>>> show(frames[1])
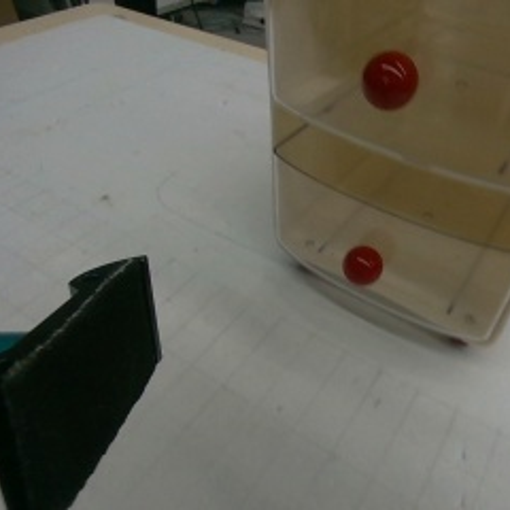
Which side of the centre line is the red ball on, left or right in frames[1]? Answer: right
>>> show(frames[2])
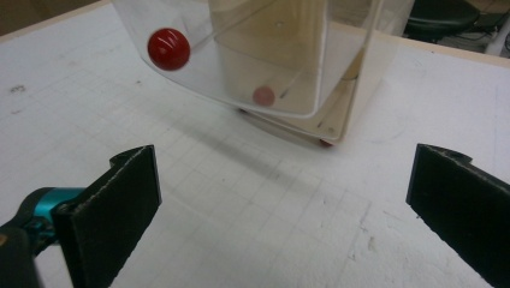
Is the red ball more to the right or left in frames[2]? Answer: left
